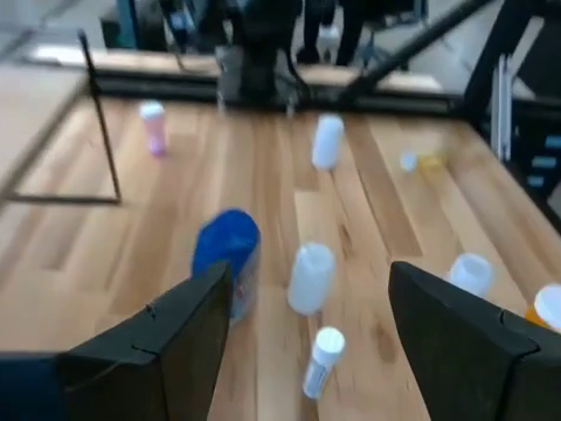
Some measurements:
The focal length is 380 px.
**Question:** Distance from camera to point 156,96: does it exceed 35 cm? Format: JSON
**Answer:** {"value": true}

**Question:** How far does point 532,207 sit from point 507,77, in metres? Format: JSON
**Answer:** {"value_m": 0.218}

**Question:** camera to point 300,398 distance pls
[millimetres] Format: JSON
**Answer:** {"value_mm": 283}

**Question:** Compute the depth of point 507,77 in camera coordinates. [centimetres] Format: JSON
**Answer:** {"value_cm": 57.1}

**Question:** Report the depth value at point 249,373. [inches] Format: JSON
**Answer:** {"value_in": 11.5}

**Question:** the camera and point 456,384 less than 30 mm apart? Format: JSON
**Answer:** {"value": false}

